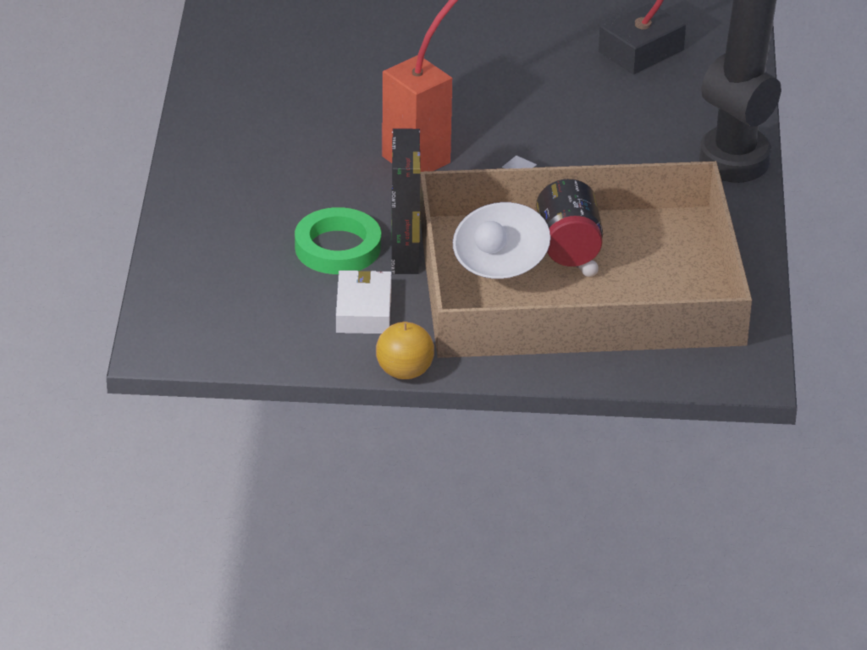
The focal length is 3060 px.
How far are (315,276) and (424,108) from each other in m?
0.289

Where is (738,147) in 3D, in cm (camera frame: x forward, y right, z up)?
(420.2, 41.9, 24.3)

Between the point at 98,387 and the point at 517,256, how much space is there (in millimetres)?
1376

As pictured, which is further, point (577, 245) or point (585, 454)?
point (585, 454)

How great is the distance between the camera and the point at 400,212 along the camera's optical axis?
3985mm

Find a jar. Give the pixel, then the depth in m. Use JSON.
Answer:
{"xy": [571, 222], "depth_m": 3.984}

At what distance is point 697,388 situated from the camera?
3.878 m

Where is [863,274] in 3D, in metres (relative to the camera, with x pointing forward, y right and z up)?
(5.464, 0.766, 0.090)

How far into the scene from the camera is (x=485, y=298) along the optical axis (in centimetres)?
400.8

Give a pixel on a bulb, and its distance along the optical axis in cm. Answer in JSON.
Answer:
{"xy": [589, 268], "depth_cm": 403.1}

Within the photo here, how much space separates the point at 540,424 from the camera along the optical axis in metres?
5.135

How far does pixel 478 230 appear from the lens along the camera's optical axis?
157.26 inches

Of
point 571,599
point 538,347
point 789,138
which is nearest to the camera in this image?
point 538,347

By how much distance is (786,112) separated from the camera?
230.34 inches

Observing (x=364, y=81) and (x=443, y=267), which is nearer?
(x=443, y=267)

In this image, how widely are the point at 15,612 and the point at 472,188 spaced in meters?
1.147

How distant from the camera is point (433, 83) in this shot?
4.138 meters

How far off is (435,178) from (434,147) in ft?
0.360

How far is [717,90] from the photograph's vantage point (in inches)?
163.68
